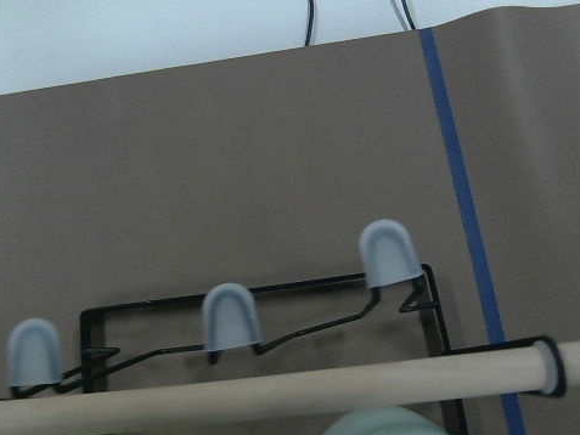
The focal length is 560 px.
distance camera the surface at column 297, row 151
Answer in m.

0.400 m

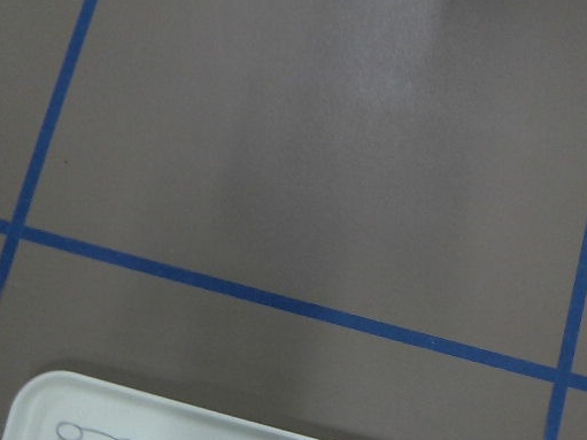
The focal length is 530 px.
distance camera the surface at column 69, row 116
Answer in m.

0.401 m

